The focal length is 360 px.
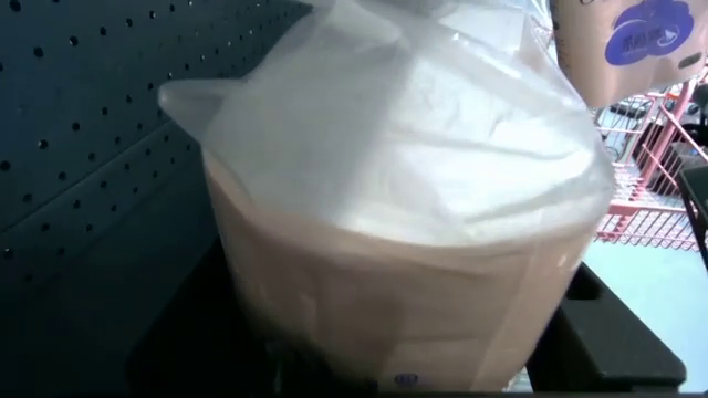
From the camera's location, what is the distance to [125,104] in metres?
0.303

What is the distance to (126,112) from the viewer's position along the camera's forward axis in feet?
0.998

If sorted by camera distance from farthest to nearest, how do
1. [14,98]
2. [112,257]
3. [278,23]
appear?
[278,23] → [112,257] → [14,98]

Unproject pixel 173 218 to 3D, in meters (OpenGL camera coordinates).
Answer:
(-0.166, -0.016, -0.325)

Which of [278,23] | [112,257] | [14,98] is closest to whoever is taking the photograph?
[14,98]

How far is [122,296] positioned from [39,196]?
8.8 centimetres

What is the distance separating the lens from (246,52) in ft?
1.544

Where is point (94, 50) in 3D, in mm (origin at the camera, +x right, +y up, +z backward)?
(-198, 114, -270)

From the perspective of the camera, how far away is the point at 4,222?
0.227 meters

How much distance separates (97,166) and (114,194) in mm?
29

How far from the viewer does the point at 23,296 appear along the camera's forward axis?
0.242 m

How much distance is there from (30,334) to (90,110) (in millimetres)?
162

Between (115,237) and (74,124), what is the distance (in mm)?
93

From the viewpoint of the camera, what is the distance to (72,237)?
0.271 metres

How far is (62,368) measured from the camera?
219 millimetres

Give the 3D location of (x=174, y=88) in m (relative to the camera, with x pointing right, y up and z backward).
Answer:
(-0.175, 0.108, -0.344)

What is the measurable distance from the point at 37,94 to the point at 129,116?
75mm

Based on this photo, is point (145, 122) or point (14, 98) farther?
point (145, 122)

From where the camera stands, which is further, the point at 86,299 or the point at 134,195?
the point at 134,195

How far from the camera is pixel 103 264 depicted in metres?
0.277

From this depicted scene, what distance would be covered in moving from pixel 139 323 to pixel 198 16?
308mm

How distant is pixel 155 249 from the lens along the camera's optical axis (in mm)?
297

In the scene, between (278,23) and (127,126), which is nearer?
(127,126)
